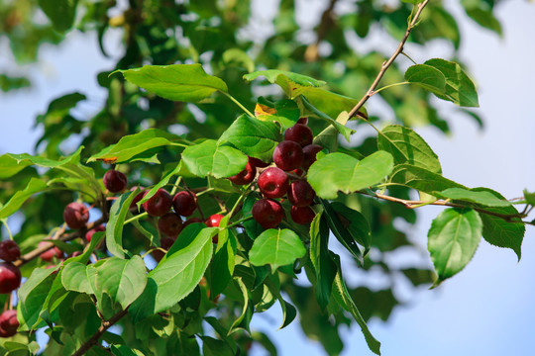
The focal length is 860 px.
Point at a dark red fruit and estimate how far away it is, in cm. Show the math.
Location: (273, 182)
Opposite edges: (267, 168), (279, 197)
Span in pixels = sqrt((279 - 267)^2 + (197 - 168)^2) = 31 px
True span ≈ 1.8 cm
Depth = focal length * true span / span in pixels = 860 * 1.8 / 31 = 49.9 cm
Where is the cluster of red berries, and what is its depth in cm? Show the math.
Location: (280, 179)
Opposite edges: (267, 227), (304, 119)
Span in pixels = sqrt((304 - 267)^2 + (227 - 119)^2) = 114 px
True span ≈ 6.8 cm
Depth = focal length * true span / span in pixels = 860 * 6.8 / 114 = 51.3 cm
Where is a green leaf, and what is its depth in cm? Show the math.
Location: (175, 81)
Opposite edges: (119, 70), (228, 89)
Span in pixels = sqrt((228 - 119)^2 + (89 - 70)^2) = 111 px
True span ≈ 7.1 cm
Depth = focal length * true span / span in pixels = 860 * 7.1 / 111 = 55.0 cm
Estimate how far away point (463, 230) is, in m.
0.46
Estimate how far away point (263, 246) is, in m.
0.48
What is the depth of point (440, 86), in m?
0.54
